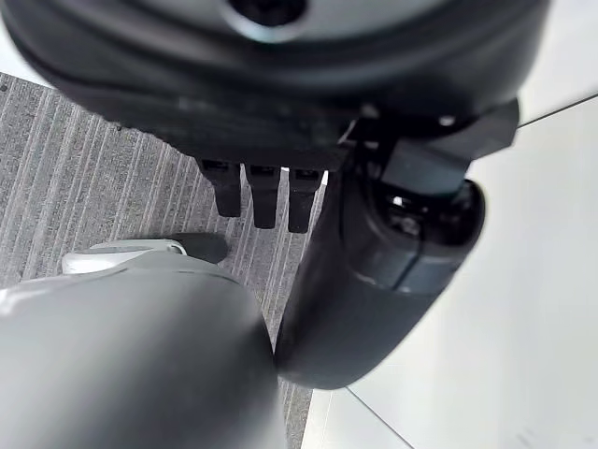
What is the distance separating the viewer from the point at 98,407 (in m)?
0.070

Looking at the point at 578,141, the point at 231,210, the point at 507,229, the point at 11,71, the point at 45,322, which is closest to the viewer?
the point at 45,322

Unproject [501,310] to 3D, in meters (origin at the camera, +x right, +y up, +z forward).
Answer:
(0.208, -0.082, 0.312)

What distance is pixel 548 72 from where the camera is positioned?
0.881 ft

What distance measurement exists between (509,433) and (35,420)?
0.365 meters

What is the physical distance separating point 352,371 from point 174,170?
0.633 meters

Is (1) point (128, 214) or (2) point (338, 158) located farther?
(1) point (128, 214)

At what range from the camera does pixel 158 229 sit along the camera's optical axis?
59.4 cm

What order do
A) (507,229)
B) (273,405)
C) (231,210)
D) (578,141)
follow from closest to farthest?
(273,405) < (231,210) < (578,141) < (507,229)

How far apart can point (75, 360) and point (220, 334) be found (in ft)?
0.096

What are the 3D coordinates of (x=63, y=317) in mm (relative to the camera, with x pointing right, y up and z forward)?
(-55, -18, 62)

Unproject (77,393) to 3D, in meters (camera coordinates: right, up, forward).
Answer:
(-0.056, -0.037, 0.067)

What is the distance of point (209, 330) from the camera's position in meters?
0.072

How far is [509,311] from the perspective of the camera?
0.303 meters

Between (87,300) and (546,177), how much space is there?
15.08 inches

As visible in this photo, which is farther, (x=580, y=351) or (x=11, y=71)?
(x=11, y=71)

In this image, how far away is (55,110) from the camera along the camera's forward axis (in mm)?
535

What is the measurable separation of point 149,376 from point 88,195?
0.651m

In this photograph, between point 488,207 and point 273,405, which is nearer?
point 273,405

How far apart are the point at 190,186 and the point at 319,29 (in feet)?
2.094

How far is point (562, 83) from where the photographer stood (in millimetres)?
277

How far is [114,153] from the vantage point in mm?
568

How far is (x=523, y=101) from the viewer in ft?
1.041
